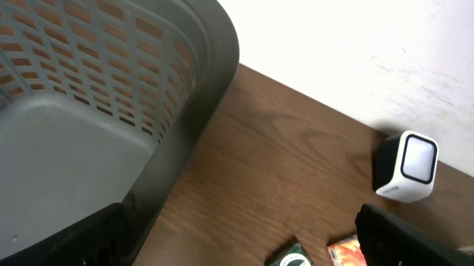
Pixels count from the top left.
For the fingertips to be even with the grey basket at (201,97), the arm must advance 67 mm.
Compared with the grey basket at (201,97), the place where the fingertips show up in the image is lower.
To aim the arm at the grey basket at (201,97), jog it 22 mm to the left and 29 mm up.
